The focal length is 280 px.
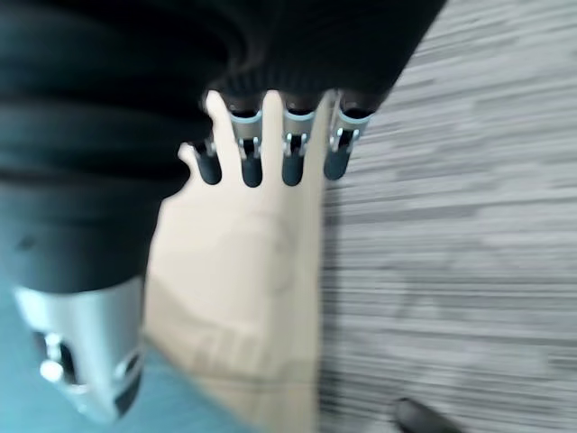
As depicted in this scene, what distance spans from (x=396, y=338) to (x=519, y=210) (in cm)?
36.9

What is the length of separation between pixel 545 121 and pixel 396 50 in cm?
84.4

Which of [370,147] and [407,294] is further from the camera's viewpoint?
[370,147]

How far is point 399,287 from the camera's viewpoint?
61.5 centimetres

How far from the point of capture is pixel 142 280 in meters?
0.071

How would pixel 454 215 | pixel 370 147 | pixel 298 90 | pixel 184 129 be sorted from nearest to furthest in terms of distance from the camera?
pixel 184 129, pixel 298 90, pixel 454 215, pixel 370 147

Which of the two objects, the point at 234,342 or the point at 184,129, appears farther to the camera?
the point at 234,342

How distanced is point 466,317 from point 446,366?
10.0 centimetres

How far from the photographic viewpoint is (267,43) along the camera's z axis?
0.062 metres

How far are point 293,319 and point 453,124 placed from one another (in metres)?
0.643

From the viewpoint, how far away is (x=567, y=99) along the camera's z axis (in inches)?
25.24

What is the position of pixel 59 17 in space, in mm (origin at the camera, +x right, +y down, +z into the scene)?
(-31, -30, 40)

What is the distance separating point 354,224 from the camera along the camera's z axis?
2.344 ft

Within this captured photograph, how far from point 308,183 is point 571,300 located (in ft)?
1.710

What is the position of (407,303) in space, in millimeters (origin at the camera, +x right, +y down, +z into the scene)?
(279, 153, 597)

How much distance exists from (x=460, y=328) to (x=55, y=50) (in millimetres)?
670

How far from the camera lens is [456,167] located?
67.6 centimetres

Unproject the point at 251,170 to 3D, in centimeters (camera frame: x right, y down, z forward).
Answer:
(-1.3, -3.5, 16.6)

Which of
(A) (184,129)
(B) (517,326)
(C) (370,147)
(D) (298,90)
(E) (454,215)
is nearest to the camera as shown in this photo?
(A) (184,129)

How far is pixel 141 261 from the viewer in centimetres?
6.8

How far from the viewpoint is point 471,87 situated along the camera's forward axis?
0.749 m

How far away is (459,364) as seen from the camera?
0.523 metres

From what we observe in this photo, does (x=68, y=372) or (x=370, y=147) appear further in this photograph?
(x=370, y=147)
